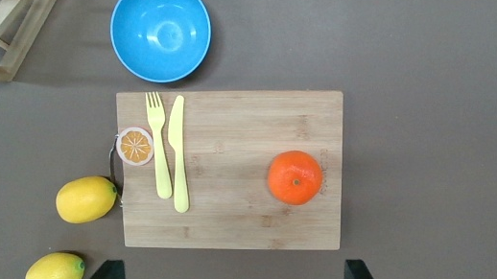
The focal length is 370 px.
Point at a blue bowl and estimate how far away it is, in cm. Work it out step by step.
Location: (161, 27)
Opposite edges: (110, 30), (210, 30)
Size in pixels = 210 - 110 = 100 px
Actual size ≈ 13.1 cm
Distance from the camera = focal length * actual size / size in pixels = 370 * 13.1 / 100 = 48.5 cm
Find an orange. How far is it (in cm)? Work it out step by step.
Location: (295, 174)
Opposite edges: (268, 177), (321, 177)
Size in pixels = 321 - 268 = 53 px
Actual size ≈ 7.2 cm
Distance from the camera = focal length * actual size / size in pixels = 370 * 7.2 / 53 = 50.3 cm
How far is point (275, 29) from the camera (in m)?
0.534
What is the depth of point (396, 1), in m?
0.523
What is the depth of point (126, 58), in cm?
49.8
